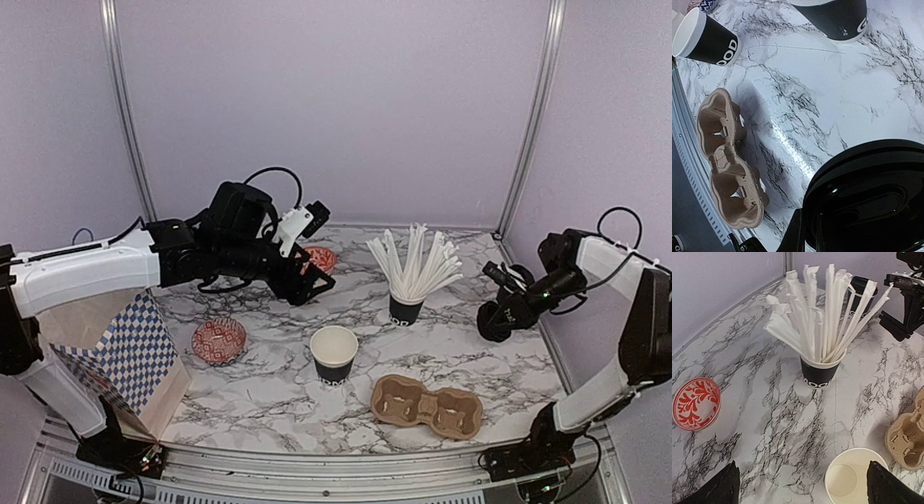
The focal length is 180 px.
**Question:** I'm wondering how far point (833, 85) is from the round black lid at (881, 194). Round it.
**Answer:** roughly 6 inches

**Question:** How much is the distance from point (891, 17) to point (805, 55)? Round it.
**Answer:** roughly 5 inches

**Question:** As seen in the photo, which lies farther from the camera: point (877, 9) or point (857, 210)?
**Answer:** point (877, 9)

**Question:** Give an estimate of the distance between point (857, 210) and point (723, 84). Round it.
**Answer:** roughly 12 inches

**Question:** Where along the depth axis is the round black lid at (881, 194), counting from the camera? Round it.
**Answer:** roughly 3 inches

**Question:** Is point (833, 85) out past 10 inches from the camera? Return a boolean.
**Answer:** false

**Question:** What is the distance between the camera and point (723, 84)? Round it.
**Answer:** roughly 13 inches

